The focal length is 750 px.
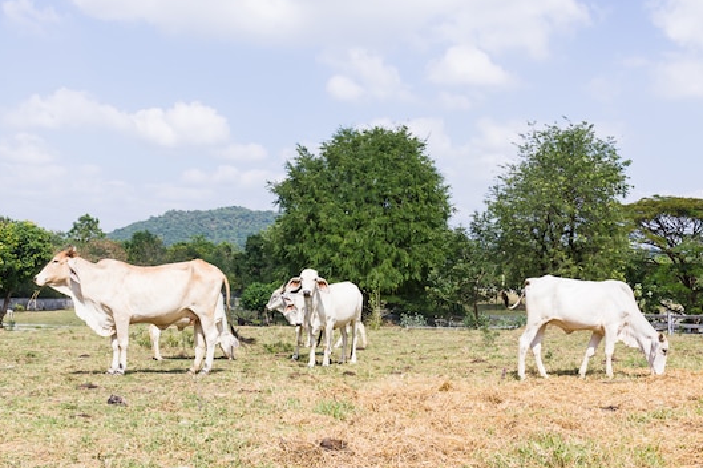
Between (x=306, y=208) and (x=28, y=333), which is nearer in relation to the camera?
(x=28, y=333)

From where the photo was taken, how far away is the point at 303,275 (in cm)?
1534

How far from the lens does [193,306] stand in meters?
13.8

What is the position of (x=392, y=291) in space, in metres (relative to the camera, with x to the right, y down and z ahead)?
(2.38, 3.33, 43.33)

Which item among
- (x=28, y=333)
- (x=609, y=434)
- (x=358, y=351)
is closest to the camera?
(x=609, y=434)

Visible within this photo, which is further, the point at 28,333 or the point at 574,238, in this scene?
the point at 574,238

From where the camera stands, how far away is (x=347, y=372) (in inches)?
564

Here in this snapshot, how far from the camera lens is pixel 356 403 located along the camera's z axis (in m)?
9.96

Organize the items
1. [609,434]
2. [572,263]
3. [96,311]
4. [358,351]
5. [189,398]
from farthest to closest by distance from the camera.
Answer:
[572,263] → [358,351] → [96,311] → [189,398] → [609,434]

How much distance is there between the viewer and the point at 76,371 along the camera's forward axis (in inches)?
548

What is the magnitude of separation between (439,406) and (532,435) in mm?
2021

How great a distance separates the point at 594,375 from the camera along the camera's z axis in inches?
545

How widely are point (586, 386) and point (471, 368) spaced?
11.4 ft

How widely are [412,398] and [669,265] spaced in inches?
1443

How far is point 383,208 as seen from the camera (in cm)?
4255

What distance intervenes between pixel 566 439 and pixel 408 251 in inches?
1368

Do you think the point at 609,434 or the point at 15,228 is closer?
the point at 609,434

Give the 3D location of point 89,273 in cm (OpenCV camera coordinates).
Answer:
(-477, 72, 1385)

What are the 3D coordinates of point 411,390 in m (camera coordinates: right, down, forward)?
(0.87, 2.27, 10.93)

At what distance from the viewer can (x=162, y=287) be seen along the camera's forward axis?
13639 millimetres

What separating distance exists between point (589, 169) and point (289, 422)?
3044cm

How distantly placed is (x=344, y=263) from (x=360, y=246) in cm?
133

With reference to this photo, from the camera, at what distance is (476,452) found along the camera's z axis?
23.1ft
